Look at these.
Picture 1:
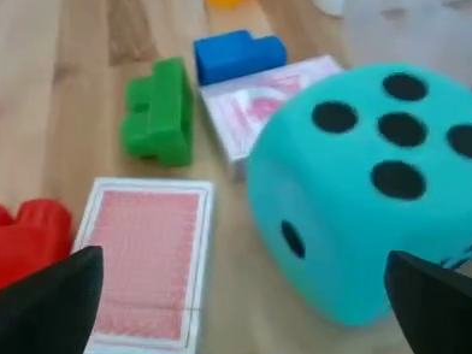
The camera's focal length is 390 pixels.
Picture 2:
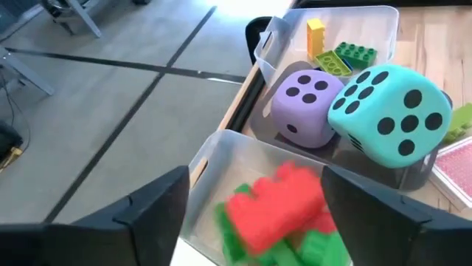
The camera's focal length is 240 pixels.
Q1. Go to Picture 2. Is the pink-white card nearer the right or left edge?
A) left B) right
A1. B

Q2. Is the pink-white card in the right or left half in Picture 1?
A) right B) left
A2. B

